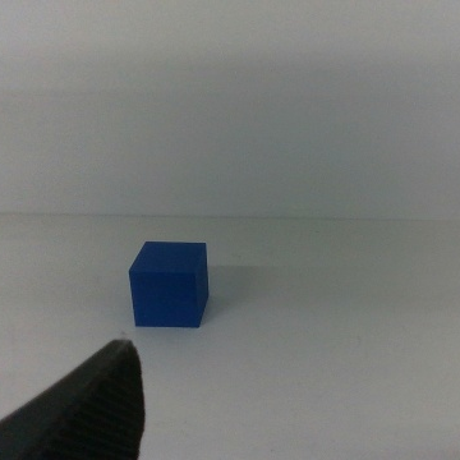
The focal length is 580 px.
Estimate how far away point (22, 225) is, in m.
0.636
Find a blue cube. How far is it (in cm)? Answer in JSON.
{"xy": [168, 284], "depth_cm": 43.8}
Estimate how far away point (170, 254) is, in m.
0.462
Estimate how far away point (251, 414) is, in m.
0.372
